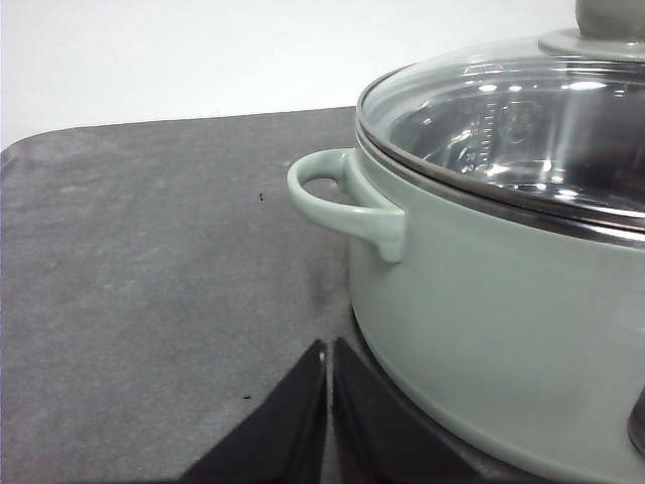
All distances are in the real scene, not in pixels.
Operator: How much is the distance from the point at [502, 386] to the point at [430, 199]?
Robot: Close to 7.8 cm.
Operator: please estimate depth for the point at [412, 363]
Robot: Close to 21.7 cm.
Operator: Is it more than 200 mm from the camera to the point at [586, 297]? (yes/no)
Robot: No.
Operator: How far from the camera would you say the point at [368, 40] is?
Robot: Estimated at 68.0 cm.
